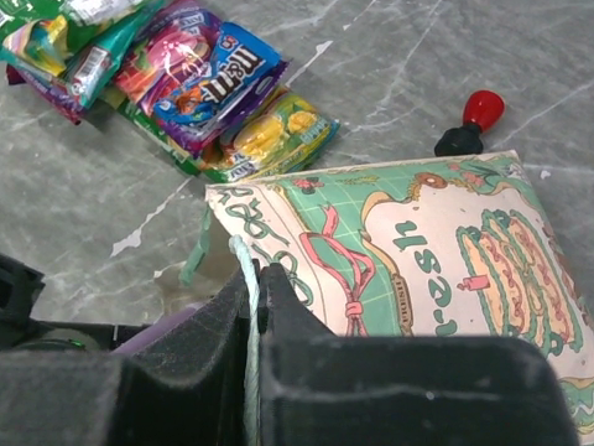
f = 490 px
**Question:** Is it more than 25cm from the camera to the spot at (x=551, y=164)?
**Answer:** yes

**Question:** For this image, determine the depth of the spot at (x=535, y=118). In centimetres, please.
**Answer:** 49.1

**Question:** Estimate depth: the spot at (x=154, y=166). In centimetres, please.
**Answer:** 50.2

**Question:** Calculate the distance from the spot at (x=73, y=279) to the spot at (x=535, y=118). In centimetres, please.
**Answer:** 48.8

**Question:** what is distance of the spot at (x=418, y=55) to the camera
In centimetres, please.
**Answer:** 52.0

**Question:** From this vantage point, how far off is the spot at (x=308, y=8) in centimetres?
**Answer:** 54.6

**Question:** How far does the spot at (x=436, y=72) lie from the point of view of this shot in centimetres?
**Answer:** 51.2

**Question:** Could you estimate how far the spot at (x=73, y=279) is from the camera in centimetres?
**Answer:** 47.4

